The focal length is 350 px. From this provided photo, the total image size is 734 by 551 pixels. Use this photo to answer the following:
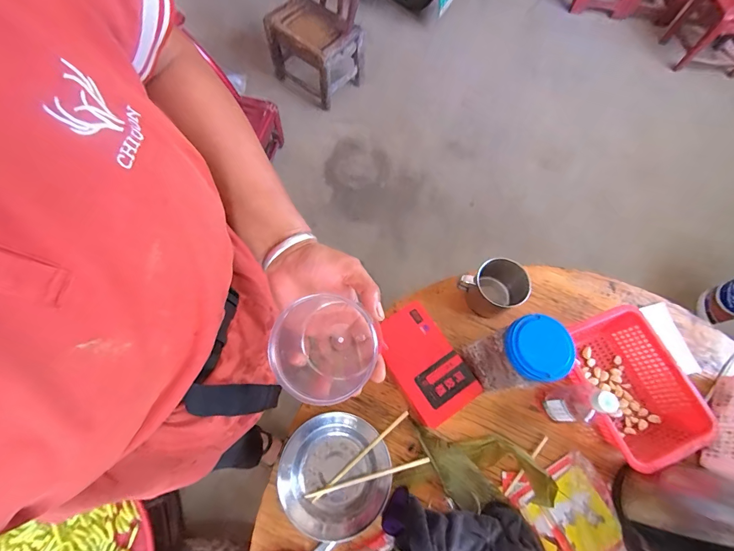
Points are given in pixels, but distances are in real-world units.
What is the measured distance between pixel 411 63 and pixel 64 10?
2.15 meters

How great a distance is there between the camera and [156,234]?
0.723 ft

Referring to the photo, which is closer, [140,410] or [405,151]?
[140,410]

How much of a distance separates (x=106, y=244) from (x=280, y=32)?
170.6 cm

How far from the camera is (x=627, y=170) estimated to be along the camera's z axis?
1541mm

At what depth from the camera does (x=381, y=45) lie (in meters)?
1.95

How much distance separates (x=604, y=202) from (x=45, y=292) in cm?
182.8

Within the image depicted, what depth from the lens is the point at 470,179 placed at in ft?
5.44

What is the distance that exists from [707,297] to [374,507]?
1.65 m

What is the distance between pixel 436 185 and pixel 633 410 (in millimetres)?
1235

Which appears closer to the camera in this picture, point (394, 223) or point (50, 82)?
point (50, 82)

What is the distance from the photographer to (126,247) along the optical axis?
20.5 cm

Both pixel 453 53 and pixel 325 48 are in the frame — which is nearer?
pixel 325 48

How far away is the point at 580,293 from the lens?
759 millimetres

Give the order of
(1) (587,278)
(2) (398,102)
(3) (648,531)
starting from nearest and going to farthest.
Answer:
(3) (648,531) < (1) (587,278) < (2) (398,102)

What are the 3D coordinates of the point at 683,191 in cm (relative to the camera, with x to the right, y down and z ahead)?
(131.1, -35.1, 143.4)

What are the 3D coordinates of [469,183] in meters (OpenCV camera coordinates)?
(0.491, -0.443, 1.656)

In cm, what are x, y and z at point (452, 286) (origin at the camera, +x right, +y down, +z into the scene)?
(18.4, 2.3, 74.4)

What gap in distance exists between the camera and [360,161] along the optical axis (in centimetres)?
163.6

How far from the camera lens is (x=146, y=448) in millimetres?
313

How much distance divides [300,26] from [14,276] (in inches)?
69.05

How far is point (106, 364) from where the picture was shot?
201mm

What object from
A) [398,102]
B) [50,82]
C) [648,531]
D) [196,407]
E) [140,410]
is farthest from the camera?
[398,102]
